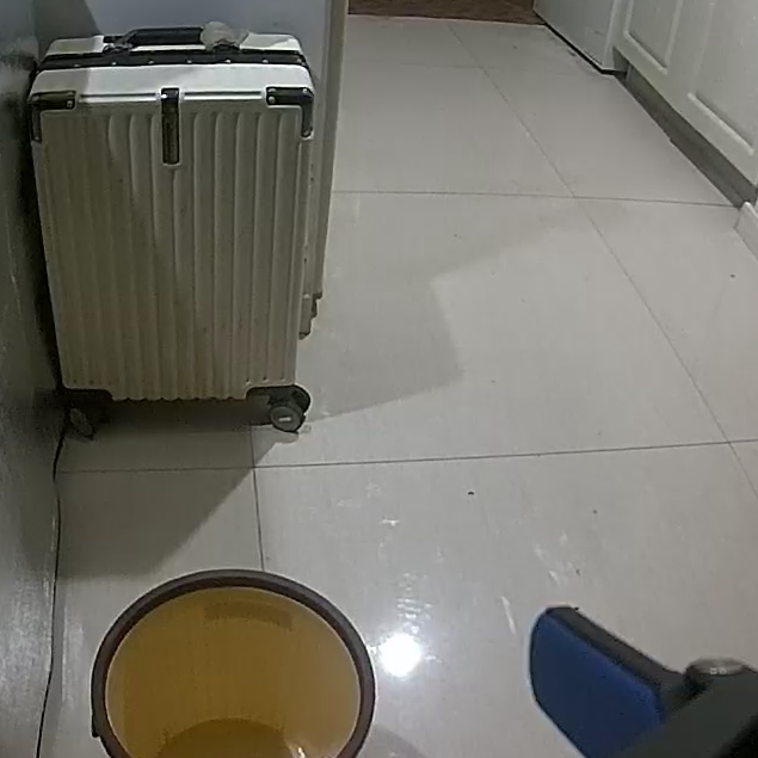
how wide the cream ribbed suitcase is? Measure in centimetres. Round it. Don't use digits.

thirty-four centimetres

Along its longest axis, how long is the cream ribbed suitcase? Measure in centimetres. Round it. Don't use digits.

fifty-two centimetres

Find the distance between the yellow bin at (229, 679) and the cream ribbed suitcase at (176, 156). Measure in centimetres. Round it. Don't use digits.

sixty centimetres

